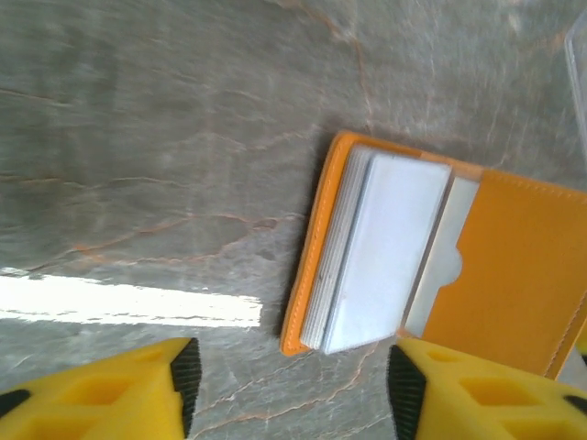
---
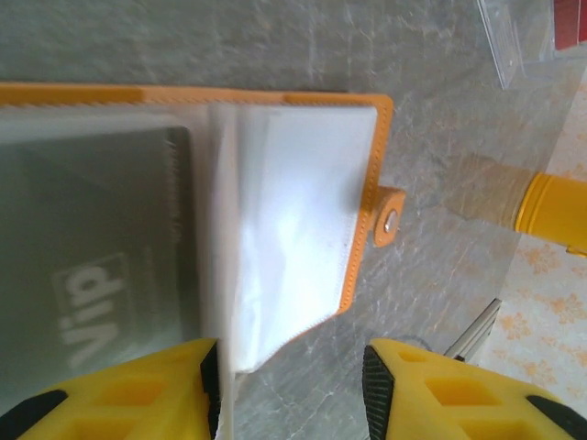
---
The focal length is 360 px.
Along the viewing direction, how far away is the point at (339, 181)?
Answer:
13.3 centimetres
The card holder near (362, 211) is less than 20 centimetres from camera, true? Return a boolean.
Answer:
True
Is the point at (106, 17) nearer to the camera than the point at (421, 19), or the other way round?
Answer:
The point at (106, 17)
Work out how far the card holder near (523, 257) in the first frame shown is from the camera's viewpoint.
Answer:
16.7 centimetres
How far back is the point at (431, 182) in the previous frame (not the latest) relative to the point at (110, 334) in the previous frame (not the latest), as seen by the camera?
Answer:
4.2 centimetres
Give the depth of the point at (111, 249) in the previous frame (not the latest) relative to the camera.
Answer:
12.1 centimetres
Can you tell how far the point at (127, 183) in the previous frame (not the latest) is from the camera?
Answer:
11.7 centimetres
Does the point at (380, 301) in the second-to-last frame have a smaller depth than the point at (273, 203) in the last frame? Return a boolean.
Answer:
False
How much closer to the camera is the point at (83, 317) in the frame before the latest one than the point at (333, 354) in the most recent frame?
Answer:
8.8 centimetres
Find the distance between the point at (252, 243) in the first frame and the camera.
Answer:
14.8 centimetres
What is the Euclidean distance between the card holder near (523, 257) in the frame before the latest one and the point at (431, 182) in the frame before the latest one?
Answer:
5.4 centimetres
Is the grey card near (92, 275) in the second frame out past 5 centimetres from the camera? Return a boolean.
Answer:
True
